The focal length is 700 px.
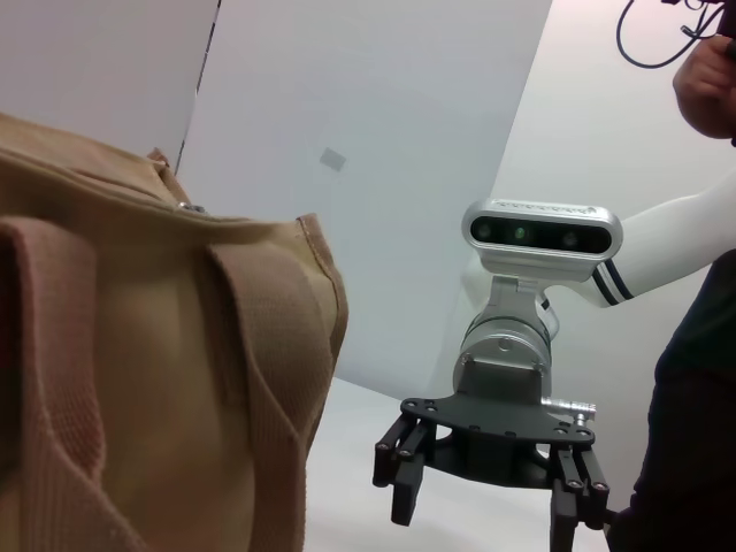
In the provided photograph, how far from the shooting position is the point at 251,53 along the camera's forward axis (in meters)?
0.962

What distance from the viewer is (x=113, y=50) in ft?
2.461

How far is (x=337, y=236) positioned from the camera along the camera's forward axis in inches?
38.59

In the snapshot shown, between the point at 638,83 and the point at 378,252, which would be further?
the point at 638,83

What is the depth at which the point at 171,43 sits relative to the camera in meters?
0.862

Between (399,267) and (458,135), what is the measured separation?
196mm

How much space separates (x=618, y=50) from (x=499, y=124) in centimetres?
53.5

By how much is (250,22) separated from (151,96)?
0.628ft

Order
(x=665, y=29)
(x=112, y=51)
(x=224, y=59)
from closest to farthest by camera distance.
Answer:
(x=112, y=51), (x=224, y=59), (x=665, y=29)

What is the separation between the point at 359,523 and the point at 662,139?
1.078 meters

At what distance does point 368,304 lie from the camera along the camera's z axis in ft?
3.242

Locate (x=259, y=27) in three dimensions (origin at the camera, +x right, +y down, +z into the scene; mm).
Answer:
(-137, -342, 956)

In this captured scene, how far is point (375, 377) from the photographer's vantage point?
100.1cm

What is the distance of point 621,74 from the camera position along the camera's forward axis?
1321 mm

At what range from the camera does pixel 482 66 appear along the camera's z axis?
924mm

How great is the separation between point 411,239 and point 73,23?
492mm

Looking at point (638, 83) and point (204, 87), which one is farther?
point (638, 83)

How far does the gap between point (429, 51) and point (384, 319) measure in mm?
368

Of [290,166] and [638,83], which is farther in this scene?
[638,83]

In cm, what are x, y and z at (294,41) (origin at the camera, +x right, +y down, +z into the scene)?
(-8.8, -32.1, 95.2)

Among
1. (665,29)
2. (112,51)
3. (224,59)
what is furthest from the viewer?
(665,29)

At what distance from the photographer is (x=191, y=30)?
895 mm

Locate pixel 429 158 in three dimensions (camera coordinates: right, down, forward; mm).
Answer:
(94, -164, 951)
